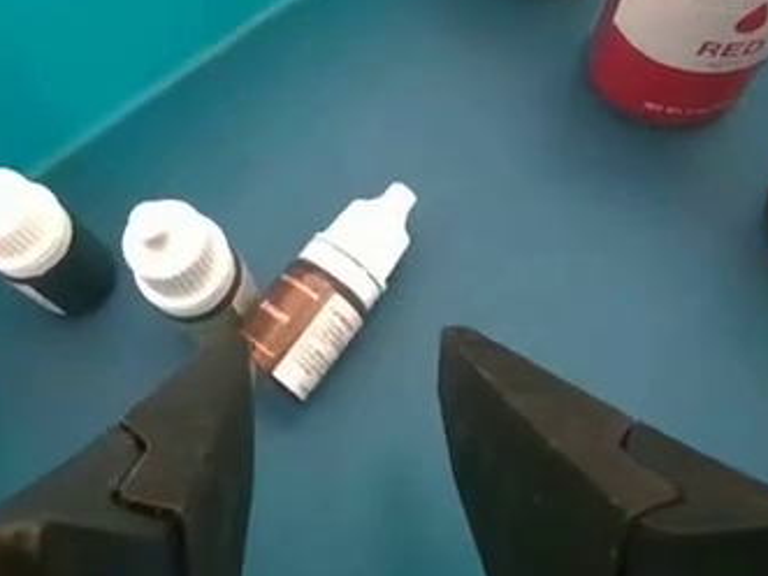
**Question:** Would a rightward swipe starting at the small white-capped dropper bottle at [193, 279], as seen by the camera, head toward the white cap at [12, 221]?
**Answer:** No.

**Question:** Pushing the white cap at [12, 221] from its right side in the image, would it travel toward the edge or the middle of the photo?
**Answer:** The edge.

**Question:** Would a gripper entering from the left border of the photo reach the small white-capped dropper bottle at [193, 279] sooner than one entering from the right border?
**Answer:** Yes.

